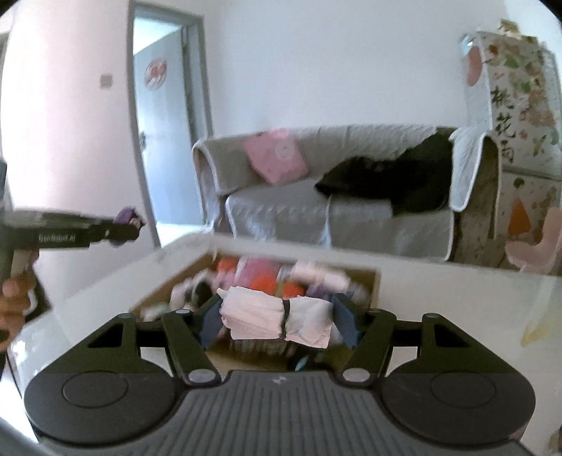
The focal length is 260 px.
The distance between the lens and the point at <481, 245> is 0.88 meters.
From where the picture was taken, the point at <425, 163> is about 0.99 meters away.
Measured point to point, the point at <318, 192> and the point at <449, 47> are 1.35 meters apart.
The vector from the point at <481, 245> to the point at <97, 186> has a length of 1.97 meters.
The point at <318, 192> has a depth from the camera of 1.23 meters.
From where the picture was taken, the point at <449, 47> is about 1.05 meters away.
